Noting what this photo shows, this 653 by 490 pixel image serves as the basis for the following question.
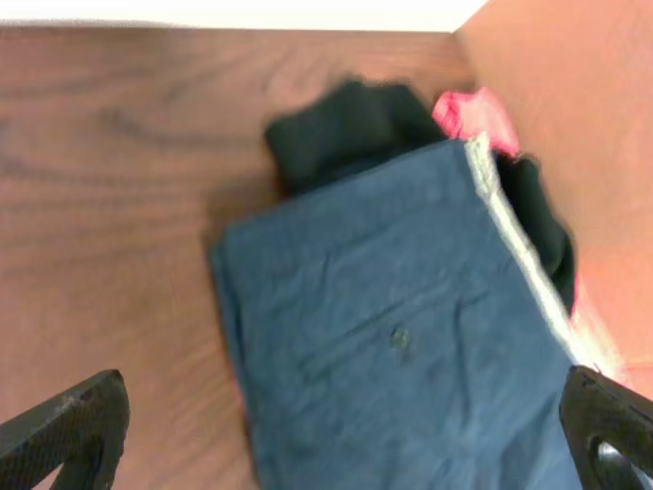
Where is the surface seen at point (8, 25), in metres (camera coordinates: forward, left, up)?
(0.268, 0.191, 0.132)

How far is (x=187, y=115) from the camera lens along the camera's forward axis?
12.14 inches

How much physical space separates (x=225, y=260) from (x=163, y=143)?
9.3 centimetres

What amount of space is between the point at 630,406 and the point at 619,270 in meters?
0.409

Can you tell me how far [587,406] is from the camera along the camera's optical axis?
0.085m

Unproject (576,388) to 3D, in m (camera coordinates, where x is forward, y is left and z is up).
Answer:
(0.089, -0.052, -0.030)

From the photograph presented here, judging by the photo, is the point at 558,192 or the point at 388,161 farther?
the point at 558,192

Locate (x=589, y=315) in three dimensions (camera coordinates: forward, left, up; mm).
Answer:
(445, -272, -72)

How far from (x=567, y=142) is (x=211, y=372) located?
1.259ft

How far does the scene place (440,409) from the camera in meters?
0.295

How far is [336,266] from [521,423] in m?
0.182

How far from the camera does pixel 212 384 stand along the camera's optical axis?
0.877 ft

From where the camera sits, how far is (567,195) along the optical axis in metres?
0.435

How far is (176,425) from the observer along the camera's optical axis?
25.2 cm

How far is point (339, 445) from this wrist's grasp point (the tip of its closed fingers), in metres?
0.192

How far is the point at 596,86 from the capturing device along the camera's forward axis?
389mm

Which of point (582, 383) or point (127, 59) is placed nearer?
point (582, 383)

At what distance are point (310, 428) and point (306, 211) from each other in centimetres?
13.4

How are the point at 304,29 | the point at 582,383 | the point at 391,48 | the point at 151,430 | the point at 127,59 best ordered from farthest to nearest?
the point at 391,48, the point at 304,29, the point at 127,59, the point at 151,430, the point at 582,383

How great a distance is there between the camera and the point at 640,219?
0.387m

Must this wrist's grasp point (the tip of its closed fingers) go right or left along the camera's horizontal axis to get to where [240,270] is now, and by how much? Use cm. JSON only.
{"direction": "left", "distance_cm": 5.5}

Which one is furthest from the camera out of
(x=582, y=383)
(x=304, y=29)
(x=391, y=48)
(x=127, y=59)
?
(x=391, y=48)

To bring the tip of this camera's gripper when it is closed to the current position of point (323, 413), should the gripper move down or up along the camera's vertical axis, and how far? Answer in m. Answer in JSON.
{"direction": "down", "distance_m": 0.067}

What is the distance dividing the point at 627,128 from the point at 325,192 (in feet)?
0.936

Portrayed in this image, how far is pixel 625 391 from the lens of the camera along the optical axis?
3.12 inches

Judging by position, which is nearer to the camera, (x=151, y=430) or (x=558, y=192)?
(x=151, y=430)

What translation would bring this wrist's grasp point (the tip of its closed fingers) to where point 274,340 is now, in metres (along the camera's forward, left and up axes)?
(0.173, 0.034, -0.023)
